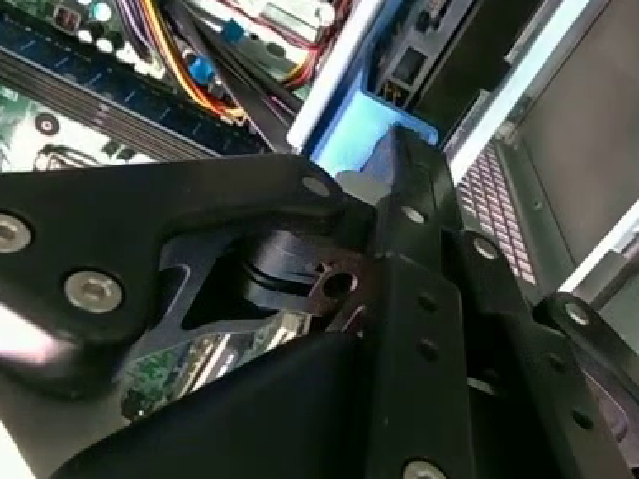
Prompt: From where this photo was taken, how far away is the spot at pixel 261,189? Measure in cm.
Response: It's 10.8 centimetres away.

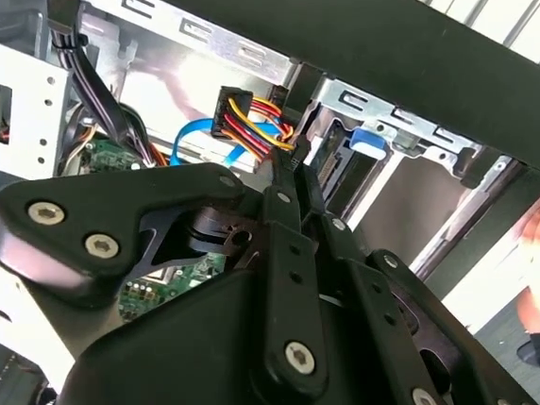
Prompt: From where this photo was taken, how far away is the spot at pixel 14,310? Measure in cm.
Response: It's 7.3 centimetres away.

